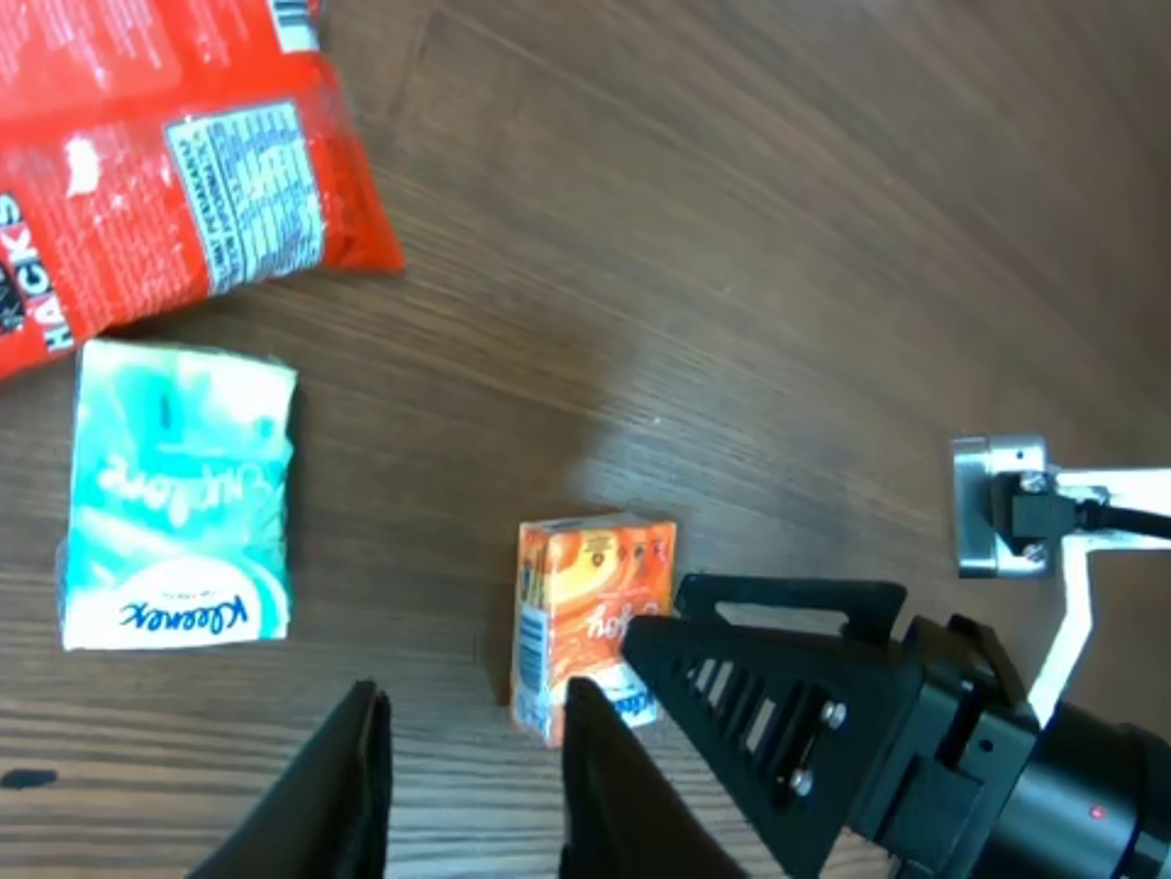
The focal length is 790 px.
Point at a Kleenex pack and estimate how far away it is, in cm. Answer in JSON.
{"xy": [174, 550], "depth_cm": 18.7}
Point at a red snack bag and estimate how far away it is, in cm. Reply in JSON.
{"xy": [18, 172], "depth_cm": 15.9}
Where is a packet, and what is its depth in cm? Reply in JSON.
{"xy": [598, 562], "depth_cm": 26.4}
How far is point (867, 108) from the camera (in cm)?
34.6
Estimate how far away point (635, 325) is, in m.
0.293
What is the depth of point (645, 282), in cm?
29.3
